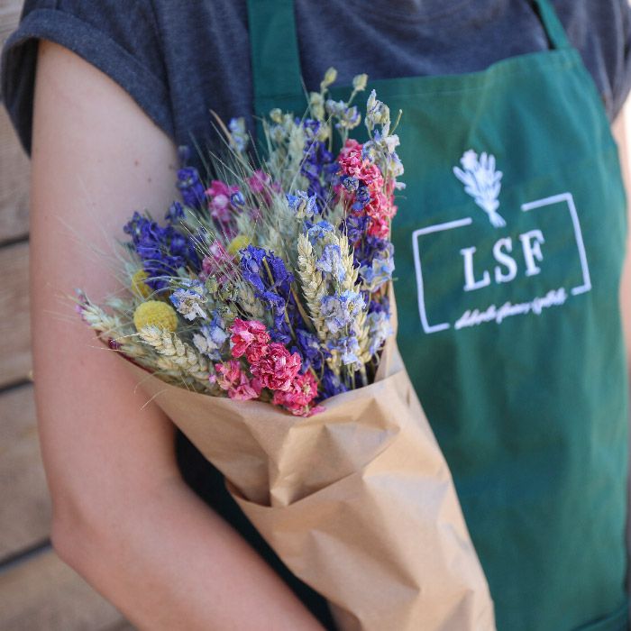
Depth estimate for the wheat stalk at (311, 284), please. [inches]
Around 27.3in
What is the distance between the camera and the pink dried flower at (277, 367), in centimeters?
Around 70.3cm
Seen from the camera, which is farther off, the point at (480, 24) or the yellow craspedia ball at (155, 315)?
The point at (480, 24)
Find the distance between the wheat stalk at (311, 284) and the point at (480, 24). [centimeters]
Around 47.3cm
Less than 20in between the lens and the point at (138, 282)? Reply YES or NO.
NO
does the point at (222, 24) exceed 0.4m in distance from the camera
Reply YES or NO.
YES
